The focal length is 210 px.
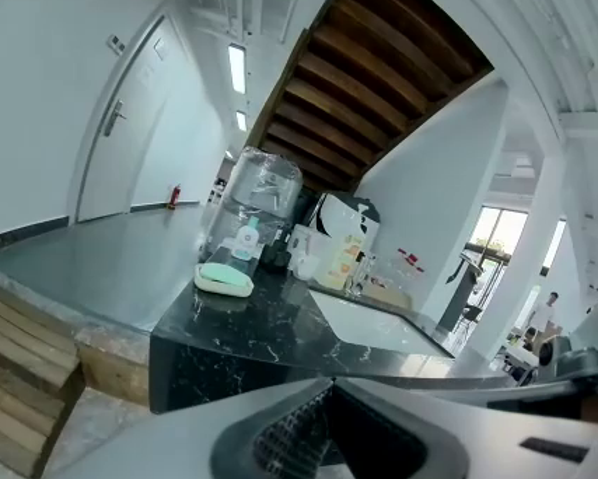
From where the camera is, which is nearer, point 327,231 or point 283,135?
point 327,231

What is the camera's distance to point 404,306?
3.863 feet

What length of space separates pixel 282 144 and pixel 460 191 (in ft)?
6.448

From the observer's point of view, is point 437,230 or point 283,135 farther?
point 283,135

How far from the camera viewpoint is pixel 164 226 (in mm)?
2552

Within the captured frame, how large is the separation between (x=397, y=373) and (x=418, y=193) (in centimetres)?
163.5

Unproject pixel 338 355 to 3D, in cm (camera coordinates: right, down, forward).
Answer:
(5.9, 18.3, 29.9)

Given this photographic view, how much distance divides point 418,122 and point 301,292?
200.4 centimetres

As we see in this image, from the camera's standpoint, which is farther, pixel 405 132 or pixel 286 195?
pixel 405 132

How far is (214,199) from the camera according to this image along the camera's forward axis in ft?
21.131

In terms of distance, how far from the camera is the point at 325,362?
0.881ft

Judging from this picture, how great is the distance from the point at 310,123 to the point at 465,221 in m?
1.730

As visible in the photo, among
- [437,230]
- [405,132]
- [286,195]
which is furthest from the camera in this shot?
[405,132]

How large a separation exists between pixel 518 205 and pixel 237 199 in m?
6.731

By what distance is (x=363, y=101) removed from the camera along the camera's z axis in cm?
170.7

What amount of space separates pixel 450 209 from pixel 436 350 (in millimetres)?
1109

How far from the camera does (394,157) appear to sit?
2.138m

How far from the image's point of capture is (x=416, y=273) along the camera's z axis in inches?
48.50

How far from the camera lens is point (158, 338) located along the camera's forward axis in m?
0.204

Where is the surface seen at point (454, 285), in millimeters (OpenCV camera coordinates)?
(1313, 351, 1469)

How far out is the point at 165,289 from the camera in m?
1.259

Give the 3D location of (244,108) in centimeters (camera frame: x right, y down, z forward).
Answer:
(-120.8, -281.2, 431.3)

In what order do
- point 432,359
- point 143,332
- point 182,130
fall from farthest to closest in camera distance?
1. point 182,130
2. point 143,332
3. point 432,359
